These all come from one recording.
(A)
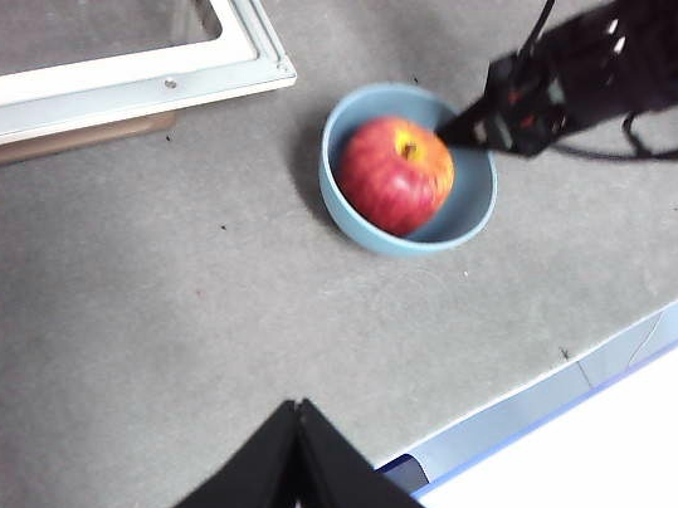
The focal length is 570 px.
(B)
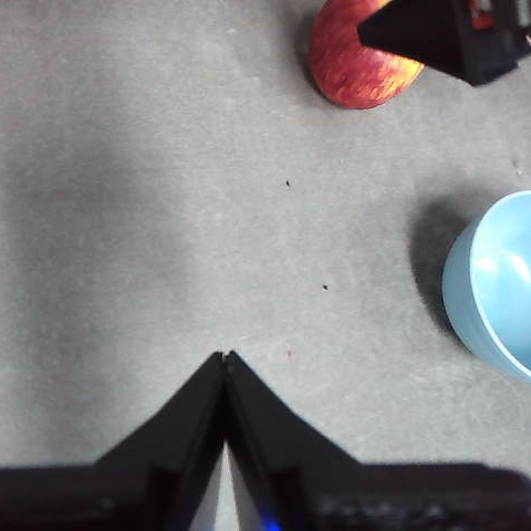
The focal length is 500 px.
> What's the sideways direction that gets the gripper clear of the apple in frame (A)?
Left
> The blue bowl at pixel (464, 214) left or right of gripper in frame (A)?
Right
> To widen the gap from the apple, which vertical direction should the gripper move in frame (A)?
Down
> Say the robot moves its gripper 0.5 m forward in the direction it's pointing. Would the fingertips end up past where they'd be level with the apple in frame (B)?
Yes
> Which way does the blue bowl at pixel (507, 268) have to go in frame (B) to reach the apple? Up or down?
Up
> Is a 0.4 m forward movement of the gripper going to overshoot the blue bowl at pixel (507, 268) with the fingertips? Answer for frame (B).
Yes
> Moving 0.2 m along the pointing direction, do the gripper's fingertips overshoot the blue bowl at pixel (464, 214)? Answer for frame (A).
No
